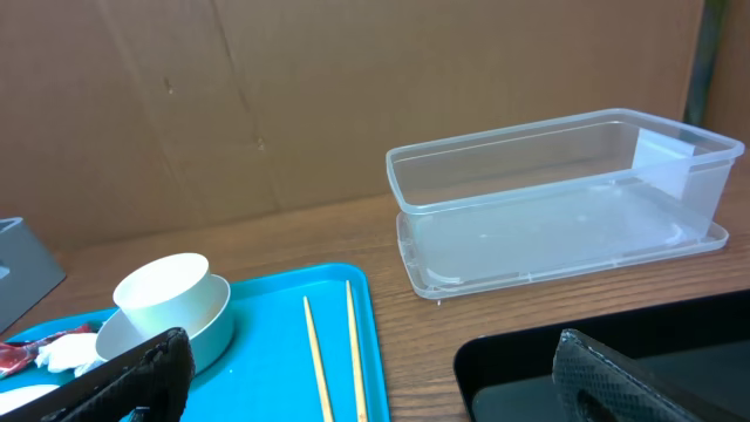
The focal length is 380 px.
**Question:** Suppose the white cup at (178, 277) moved straight down the image without any sideways drift. Would it end up in the left half of the frame?
**Answer:** Yes

**Question:** If a left-to-right scan line sweeps across the photo, does it pass the gripper before or after the white cup?
**Answer:** After

**Question:** Where should a robot be, right or left of the black tray at (686, 338), to push it away from the side edge of the picture it's nearest?
**Answer:** Right

